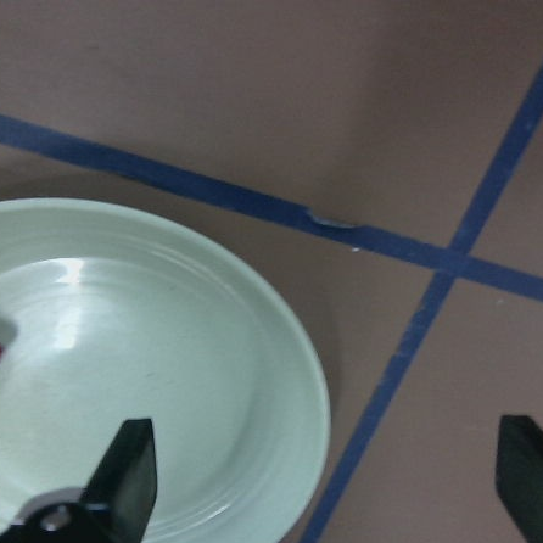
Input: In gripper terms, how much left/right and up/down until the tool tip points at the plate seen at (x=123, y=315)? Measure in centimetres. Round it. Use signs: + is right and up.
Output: (-8, +2)
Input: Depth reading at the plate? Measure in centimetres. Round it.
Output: 22
